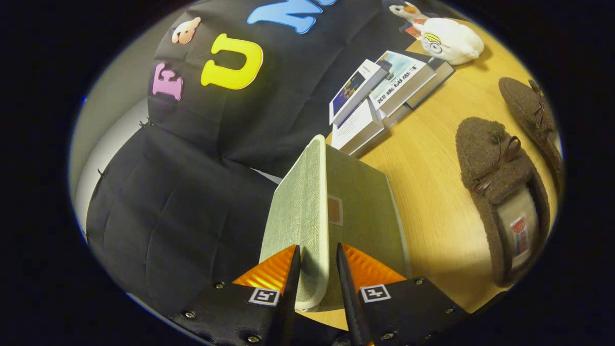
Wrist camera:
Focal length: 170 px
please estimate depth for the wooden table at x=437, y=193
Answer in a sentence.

The wooden table at x=437, y=193 appears at a camera distance of 20 cm.

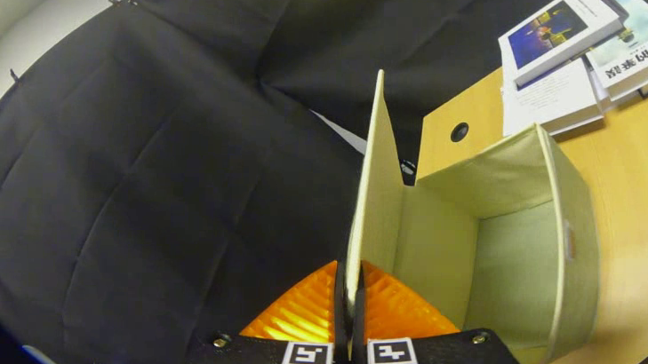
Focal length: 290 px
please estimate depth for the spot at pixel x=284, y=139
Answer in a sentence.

The spot at pixel x=284, y=139 appears at a camera distance of 80 cm.

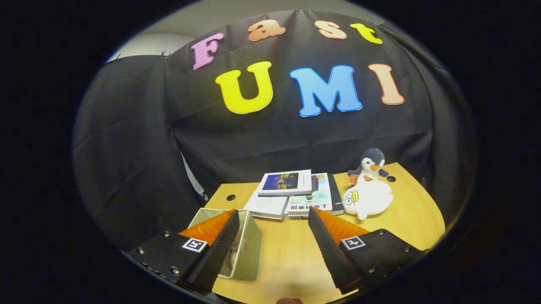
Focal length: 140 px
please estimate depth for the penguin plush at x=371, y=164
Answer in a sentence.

The penguin plush at x=371, y=164 appears at a camera distance of 40 cm.

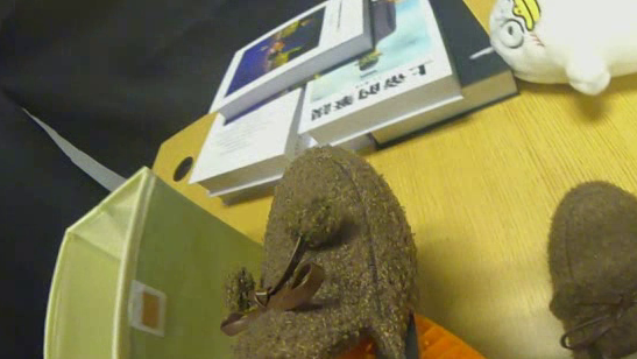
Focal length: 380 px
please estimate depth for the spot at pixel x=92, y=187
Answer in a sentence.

The spot at pixel x=92, y=187 appears at a camera distance of 85 cm.

